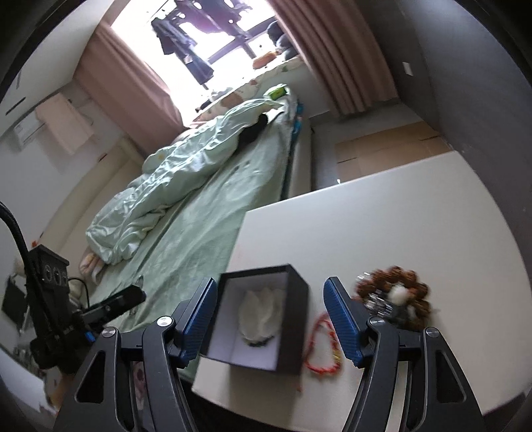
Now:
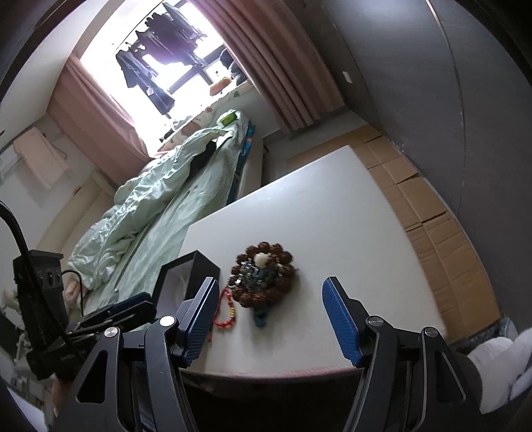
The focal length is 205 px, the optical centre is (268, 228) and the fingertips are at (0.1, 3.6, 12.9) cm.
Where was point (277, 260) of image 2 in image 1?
[415, 296]
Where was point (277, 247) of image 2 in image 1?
[413, 276]
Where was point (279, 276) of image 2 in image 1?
[416, 318]
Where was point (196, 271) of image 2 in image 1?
[291, 294]
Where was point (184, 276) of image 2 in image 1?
[255, 291]
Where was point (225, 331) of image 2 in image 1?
[324, 379]
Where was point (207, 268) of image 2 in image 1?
[298, 287]
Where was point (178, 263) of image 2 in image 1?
[250, 273]
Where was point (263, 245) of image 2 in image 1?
[397, 272]
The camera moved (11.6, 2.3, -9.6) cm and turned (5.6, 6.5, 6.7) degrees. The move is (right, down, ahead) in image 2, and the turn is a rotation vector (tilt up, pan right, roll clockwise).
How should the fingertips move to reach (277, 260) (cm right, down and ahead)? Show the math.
Same point in image 1: (415, 296)
Lens distortion: too large to triangulate
Depth ≈ 25.3 cm
Right of the camera = (x - centre x) · depth / focal length = (277 - 268) · 25.3 / 205 = 1.1 cm
Down from the camera = (y - centre y) · depth / focal length = (260 - 228) · 25.3 / 205 = 3.9 cm
Offset = (right, down, depth) - fingertips = (1.1, 3.9, 25.3) - (0.1, 3.6, 12.9) = (1.0, 0.3, 12.4) cm
Between the fingers? no
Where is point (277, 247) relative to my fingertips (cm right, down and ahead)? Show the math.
Same point in image 1: (413, 276)
Lens distortion: too large to triangulate
Depth ≈ 26.4 cm
Right of the camera = (x - centre x) · depth / focal length = (277 - 268) · 26.4 / 205 = 1.2 cm
Down from the camera = (y - centre y) · depth / focal length = (247 - 228) · 26.4 / 205 = 2.4 cm
Offset = (right, down, depth) - fingertips = (1.2, 2.4, 26.4) - (0.1, 3.6, 12.9) = (1.1, -1.2, 13.5) cm
Between the fingers? no
